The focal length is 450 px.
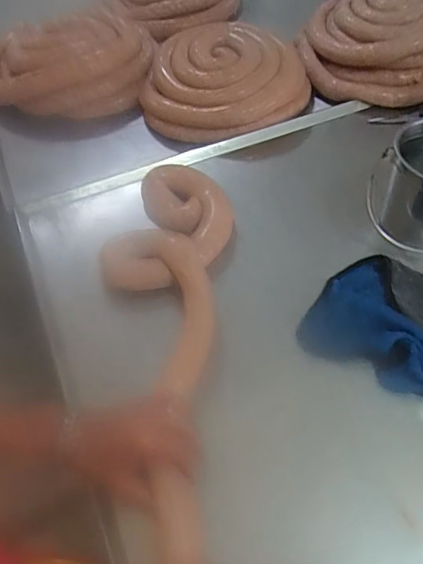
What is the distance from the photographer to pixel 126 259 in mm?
624

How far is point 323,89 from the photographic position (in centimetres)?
83.2

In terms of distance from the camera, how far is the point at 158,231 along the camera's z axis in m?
0.623

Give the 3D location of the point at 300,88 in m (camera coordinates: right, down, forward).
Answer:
(0.161, -0.349, 0.807)

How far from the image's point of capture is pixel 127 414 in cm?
43.2

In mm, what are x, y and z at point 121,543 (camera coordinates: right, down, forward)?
(-80, 236, 413)

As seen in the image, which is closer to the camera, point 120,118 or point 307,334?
point 307,334

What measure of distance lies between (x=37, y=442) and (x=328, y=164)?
62.9 cm

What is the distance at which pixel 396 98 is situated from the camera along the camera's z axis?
819mm

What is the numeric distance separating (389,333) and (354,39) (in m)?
0.566

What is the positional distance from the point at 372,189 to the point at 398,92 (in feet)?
1.066

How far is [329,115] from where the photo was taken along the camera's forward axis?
80.8 centimetres

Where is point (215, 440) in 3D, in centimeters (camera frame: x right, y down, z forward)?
(0.6, 20.1, 57.5)

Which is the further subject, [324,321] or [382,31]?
[382,31]

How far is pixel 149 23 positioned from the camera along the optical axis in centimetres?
103.6

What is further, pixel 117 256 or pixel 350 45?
pixel 350 45

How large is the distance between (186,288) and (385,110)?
53.4 centimetres

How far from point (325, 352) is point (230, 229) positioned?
0.221 meters

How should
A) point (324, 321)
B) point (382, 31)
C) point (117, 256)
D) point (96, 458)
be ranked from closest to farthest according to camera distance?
point (96, 458) → point (324, 321) → point (117, 256) → point (382, 31)

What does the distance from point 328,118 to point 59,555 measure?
29.69 inches

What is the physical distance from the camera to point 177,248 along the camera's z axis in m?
0.600

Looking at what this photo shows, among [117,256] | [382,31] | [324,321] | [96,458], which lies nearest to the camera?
[96,458]

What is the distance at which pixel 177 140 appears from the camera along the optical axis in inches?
31.89
